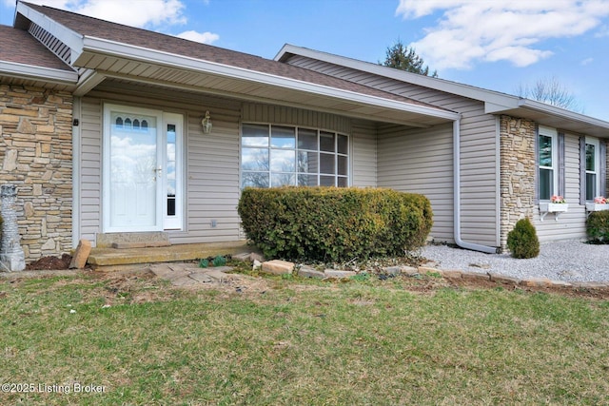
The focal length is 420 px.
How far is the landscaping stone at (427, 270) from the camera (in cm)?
543.0
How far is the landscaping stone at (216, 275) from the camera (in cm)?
491.6
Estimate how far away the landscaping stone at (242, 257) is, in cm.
597.7
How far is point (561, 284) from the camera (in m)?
4.918
